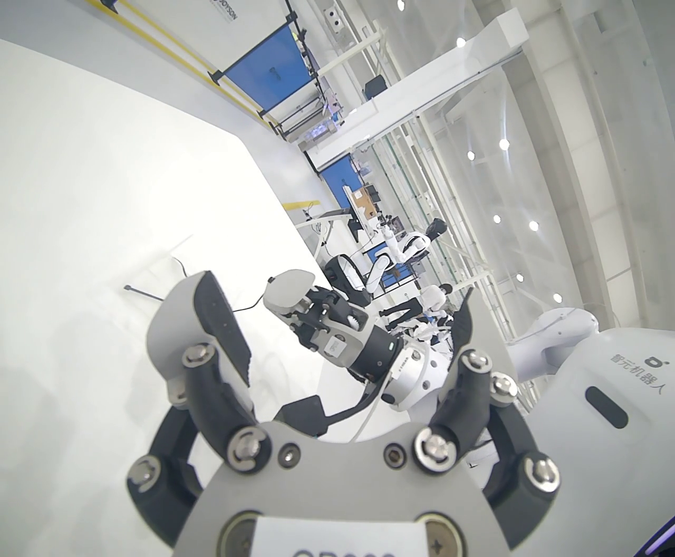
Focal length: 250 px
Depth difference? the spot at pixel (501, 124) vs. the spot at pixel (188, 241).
3.69 meters

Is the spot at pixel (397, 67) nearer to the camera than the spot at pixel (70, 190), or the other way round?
the spot at pixel (70, 190)

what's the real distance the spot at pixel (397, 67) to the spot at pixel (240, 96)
3.08 meters

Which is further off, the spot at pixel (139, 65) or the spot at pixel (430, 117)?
the spot at pixel (430, 117)

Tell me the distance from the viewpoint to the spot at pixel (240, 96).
3.19 meters

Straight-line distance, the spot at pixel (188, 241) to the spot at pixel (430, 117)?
6.09 meters

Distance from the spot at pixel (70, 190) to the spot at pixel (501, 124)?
5.38 meters

